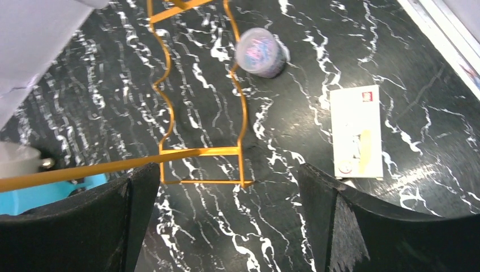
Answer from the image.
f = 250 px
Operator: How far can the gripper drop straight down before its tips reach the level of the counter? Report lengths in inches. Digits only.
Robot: 9.4
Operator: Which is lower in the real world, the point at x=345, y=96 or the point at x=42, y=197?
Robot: point at x=345, y=96
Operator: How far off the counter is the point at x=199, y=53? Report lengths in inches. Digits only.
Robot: 0.0
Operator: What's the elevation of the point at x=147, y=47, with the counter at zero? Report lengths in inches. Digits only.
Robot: 0.0
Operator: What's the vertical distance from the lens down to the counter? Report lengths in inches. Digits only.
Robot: 14.6
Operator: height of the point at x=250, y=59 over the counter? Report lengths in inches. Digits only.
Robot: 1.9
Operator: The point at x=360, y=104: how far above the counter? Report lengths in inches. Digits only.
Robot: 1.4
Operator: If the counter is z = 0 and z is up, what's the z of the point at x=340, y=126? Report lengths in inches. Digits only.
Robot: 1.4
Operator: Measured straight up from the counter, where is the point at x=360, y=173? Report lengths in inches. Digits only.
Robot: 1.4
